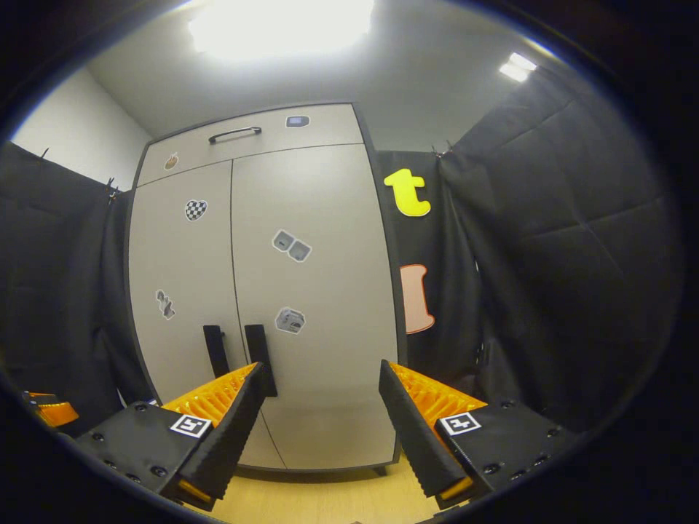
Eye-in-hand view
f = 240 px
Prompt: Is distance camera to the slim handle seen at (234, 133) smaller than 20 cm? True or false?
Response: False.

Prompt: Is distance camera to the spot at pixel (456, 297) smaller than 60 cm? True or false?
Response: False.

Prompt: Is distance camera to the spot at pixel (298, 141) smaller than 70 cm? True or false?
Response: True.

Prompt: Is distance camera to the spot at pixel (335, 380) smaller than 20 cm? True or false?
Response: False.

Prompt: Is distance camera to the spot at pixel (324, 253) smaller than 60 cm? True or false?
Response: True.

